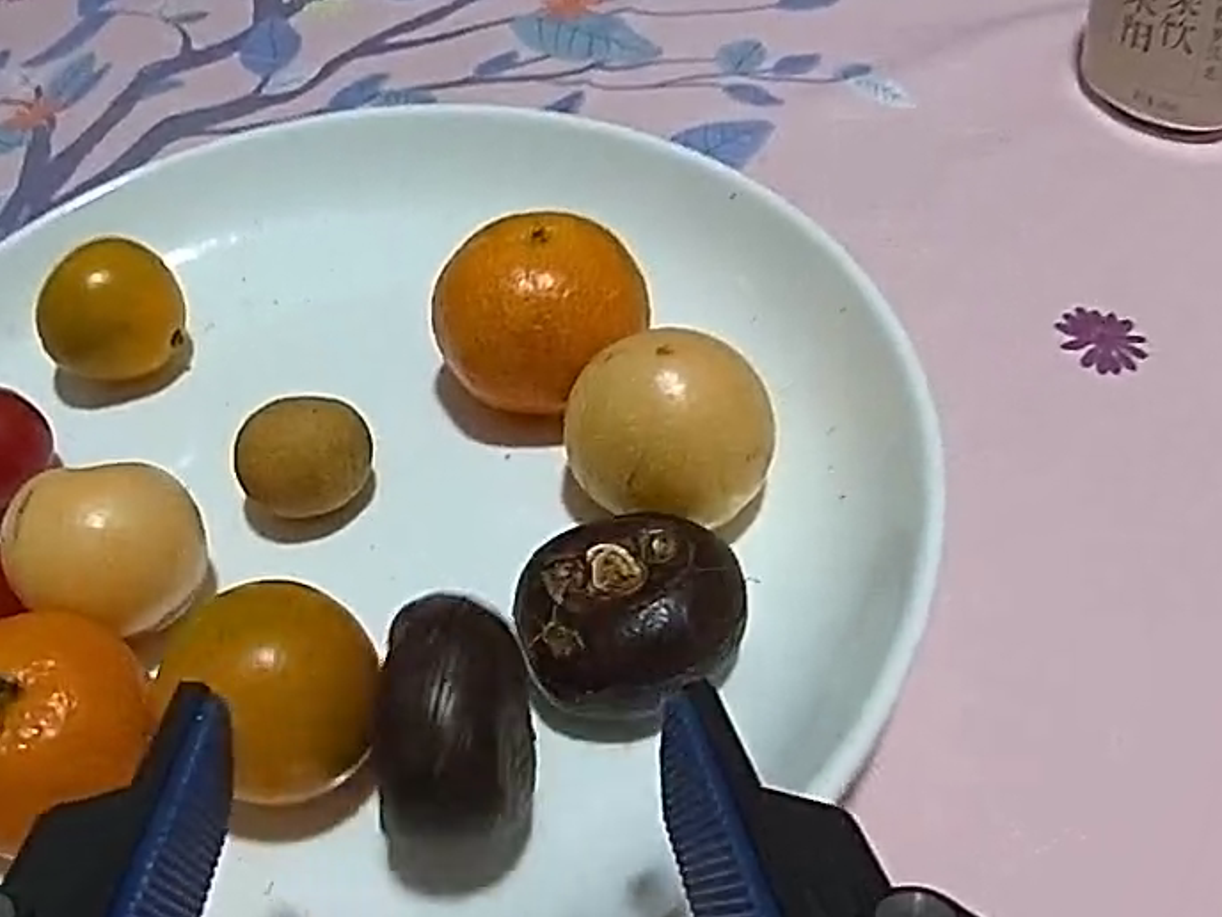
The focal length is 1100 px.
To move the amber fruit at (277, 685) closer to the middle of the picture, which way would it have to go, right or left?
right
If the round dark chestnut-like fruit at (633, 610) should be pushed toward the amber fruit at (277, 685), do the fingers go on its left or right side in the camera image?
right
